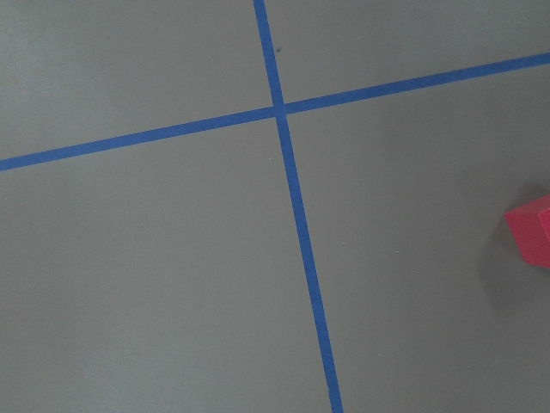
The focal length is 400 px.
The distance between the lens and the block at column 531, row 231 is 12.9 inches.
distance from the point at column 174, row 61 to the block at column 531, row 231 is roughly 13.5 inches
In this image, the depth of the point at column 435, row 237 is roughly 14.1 inches.
The point at column 35, row 56 appears at a camera distance of 14.7 inches.
Looking through the camera, the point at column 174, row 61 is about 14.5 inches away.
The straight-line distance between the point at column 142, row 262 and the point at column 119, row 166 is 3.6 inches.
In camera coordinates, the point at column 149, row 354 has a depth of 14.4 inches.
From the lens, the point at column 119, row 166 is about 14.5 inches away.
